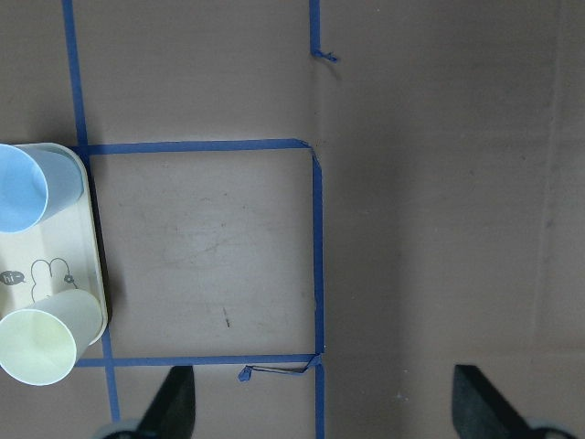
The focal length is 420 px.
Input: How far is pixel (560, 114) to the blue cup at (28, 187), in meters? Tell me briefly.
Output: The actual distance between pixel (560, 114) and the blue cup at (28, 187) is close to 0.546 m.
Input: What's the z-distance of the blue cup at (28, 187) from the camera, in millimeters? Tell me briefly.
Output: From the lens, the blue cup at (28, 187) is about 435 mm away.
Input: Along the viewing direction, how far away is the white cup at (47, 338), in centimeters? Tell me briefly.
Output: From the viewpoint of this photo, the white cup at (47, 338) is 44.8 cm away.
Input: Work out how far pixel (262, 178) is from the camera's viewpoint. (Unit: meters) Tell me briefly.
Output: The z-distance from the camera to pixel (262, 178) is 0.439 m.
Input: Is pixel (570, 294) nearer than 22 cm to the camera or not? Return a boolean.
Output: False
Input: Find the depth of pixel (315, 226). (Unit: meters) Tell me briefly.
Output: In this image, the depth of pixel (315, 226) is roughly 0.449 m.
